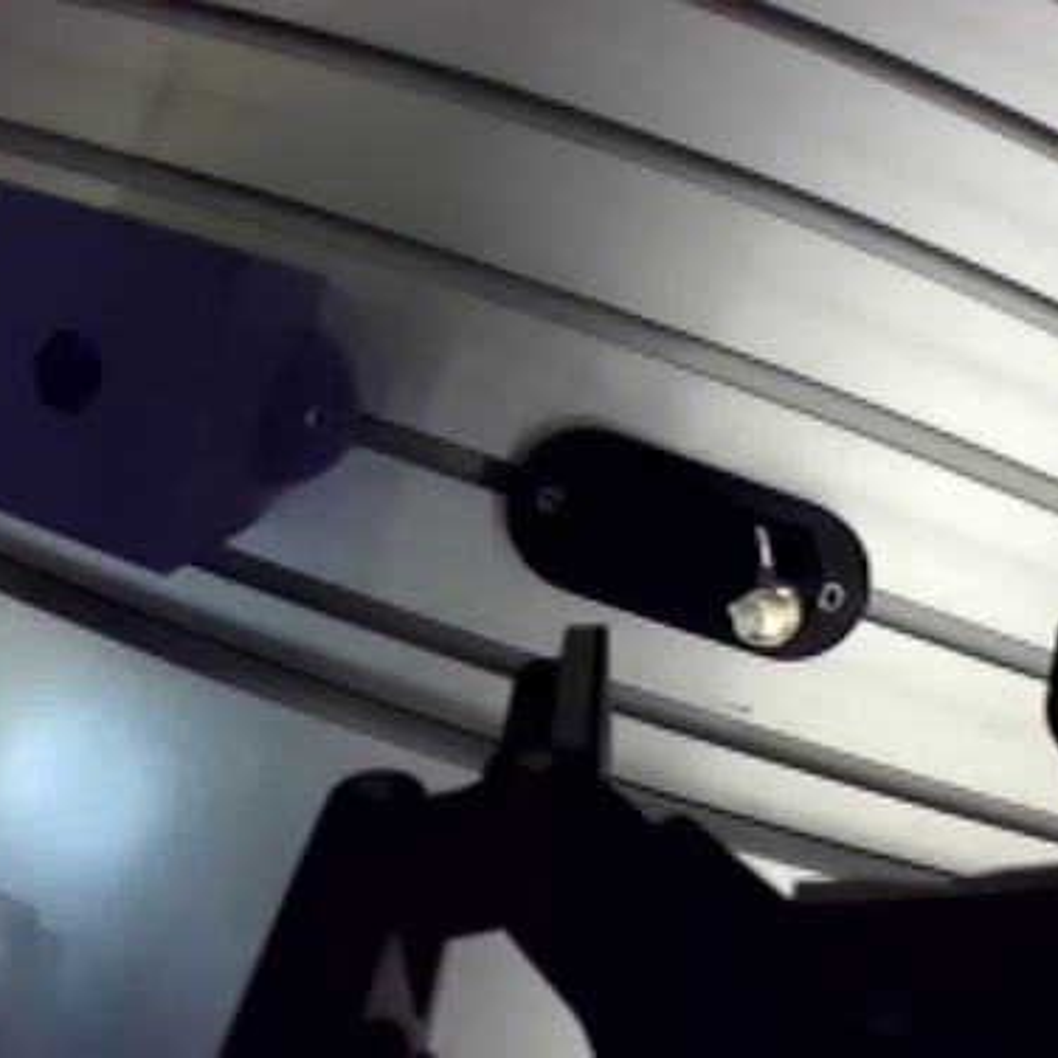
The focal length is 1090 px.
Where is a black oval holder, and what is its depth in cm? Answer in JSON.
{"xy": [637, 521], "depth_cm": 29.2}
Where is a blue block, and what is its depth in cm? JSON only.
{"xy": [136, 409], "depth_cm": 22.1}
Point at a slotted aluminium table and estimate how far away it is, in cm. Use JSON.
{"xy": [1011, 308], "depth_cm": 30.6}
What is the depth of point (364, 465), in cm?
29.6
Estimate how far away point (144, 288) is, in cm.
21.7
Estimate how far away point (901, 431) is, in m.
0.31
